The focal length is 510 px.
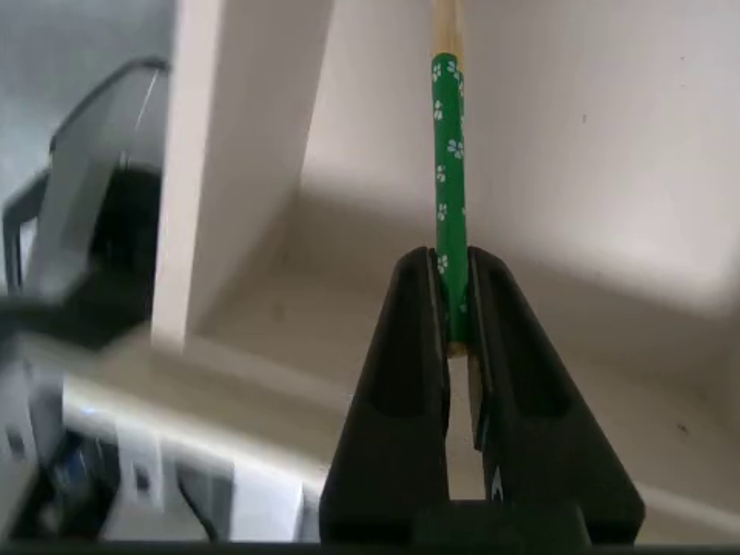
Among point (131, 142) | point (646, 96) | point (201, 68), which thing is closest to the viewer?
point (201, 68)

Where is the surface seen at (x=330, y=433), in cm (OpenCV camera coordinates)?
(-2.0, 8.2, 26.5)

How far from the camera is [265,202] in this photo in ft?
1.08

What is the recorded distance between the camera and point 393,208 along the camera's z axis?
1.180 feet

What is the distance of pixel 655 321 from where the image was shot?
347 mm

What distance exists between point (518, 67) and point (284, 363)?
22.7 cm

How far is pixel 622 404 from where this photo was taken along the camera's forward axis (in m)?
0.33

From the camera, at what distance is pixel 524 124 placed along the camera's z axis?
0.32 meters

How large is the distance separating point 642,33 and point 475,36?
0.315 ft

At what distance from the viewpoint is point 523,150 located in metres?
0.32

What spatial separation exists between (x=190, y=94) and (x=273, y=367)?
5.88 inches

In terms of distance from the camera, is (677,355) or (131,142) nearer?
(677,355)

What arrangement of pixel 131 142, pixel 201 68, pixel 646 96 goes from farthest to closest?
pixel 131 142 → pixel 646 96 → pixel 201 68

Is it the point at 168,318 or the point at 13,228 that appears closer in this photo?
the point at 168,318

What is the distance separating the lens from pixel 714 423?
12.37 inches

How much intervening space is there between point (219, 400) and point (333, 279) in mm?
141

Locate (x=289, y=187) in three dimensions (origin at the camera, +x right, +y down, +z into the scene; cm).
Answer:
(-5.5, -6.3, 35.6)

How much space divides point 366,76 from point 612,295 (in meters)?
0.23

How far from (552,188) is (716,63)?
0.377 feet

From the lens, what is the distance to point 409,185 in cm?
35.0

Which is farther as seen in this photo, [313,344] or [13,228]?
[13,228]

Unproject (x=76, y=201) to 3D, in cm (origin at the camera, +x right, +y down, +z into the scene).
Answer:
(-32.3, -8.4, 58.3)

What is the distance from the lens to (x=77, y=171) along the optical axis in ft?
1.89
